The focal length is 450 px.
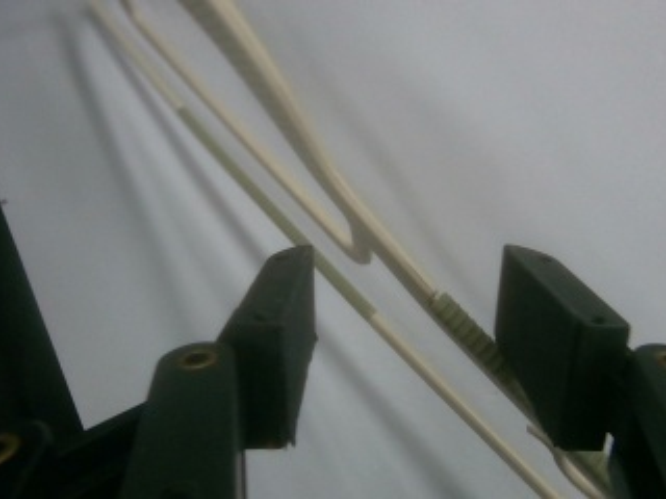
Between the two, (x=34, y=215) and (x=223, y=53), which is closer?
(x=34, y=215)

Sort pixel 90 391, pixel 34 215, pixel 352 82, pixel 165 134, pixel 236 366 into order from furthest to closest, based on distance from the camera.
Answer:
pixel 352 82 > pixel 165 134 > pixel 34 215 > pixel 90 391 > pixel 236 366

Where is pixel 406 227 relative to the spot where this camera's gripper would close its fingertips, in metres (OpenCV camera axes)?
(0.024, -0.019, 0.137)

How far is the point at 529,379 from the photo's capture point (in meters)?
0.084

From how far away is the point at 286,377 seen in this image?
7.4 cm

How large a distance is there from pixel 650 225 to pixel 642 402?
249mm

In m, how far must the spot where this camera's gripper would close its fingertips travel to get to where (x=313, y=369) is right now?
0.120

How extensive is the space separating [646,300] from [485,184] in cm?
11.0

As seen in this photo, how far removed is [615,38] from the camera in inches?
12.55

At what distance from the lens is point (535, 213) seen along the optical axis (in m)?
0.257

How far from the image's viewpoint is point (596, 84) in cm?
30.0

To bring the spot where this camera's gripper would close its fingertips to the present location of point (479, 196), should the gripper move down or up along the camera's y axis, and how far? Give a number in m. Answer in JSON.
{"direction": "up", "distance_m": 0.038}

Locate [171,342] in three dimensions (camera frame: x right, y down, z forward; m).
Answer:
(-0.076, 0.044, 0.220)

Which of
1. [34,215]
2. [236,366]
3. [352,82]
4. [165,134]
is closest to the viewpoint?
[236,366]

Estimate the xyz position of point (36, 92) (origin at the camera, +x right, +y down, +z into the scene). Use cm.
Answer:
(-17.0, -9.1, 27.2)

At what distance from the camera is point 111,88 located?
276mm

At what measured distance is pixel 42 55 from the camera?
11.11 inches

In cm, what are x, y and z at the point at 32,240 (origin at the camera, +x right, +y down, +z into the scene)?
(-15.0, -0.5, 23.6)

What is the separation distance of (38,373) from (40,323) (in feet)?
0.076

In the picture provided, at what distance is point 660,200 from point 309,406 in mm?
244

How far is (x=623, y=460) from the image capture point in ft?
0.212

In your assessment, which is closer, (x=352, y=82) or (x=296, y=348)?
(x=296, y=348)

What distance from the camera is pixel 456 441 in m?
0.207

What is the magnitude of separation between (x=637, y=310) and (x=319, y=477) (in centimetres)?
18.9

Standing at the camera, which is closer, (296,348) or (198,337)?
(296,348)

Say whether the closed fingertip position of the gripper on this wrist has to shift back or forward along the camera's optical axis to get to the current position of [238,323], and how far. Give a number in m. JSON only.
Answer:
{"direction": "back", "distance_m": 0.037}

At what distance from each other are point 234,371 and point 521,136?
0.266m
